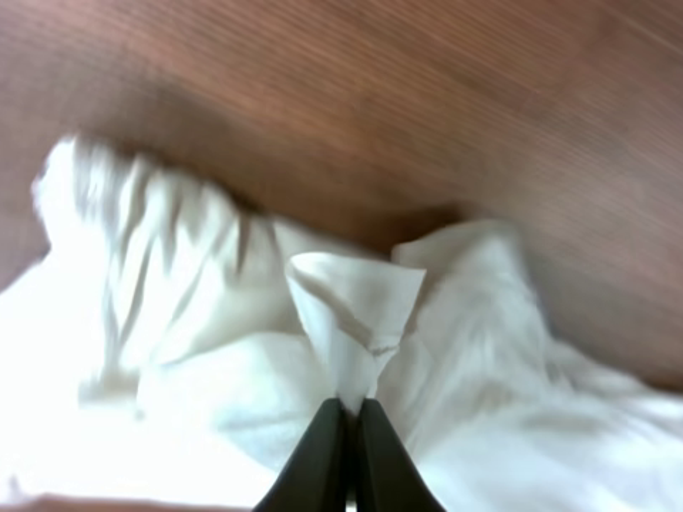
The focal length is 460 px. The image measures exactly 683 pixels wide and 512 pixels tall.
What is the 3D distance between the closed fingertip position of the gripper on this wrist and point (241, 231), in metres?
0.097

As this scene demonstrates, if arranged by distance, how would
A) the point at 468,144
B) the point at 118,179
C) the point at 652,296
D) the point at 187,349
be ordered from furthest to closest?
the point at 652,296 → the point at 468,144 → the point at 187,349 → the point at 118,179

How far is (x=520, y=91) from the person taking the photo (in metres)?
0.192

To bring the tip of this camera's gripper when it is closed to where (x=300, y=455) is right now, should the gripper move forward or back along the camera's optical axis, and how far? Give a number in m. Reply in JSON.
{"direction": "back", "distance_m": 0.026}

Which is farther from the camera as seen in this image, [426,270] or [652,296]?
[652,296]

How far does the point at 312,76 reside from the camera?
17.6cm

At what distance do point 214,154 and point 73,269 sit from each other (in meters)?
0.065

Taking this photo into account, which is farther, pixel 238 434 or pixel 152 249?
pixel 238 434

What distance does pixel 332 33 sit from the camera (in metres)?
0.172

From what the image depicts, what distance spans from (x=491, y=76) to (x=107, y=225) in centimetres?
15.6

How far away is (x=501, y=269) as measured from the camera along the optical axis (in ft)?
0.691

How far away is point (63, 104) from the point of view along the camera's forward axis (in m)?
0.167

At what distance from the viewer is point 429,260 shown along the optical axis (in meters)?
0.205

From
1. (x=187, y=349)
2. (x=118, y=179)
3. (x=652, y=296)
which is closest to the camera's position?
(x=118, y=179)

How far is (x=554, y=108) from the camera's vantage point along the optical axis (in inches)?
7.75

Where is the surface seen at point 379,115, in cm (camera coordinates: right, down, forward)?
(1.5, -5.7, 18.6)

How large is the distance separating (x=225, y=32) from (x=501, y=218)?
0.140 metres

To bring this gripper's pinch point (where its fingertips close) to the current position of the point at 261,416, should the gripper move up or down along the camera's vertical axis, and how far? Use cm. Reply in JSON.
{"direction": "down", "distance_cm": 2.9}

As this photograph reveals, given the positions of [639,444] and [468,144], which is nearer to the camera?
[468,144]

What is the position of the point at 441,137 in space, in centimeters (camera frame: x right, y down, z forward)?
(4.2, -5.0, 19.4)

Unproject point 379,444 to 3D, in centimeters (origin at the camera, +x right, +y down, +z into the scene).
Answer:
(0.6, 2.9, 7.2)

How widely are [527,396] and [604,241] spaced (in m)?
0.089

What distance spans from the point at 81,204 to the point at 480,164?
0.508 ft

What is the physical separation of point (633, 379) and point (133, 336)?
0.890 feet

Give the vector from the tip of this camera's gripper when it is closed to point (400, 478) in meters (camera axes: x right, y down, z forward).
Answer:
(0.006, -0.004, -0.033)

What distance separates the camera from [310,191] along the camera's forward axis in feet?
0.634

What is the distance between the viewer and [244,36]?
0.168 metres
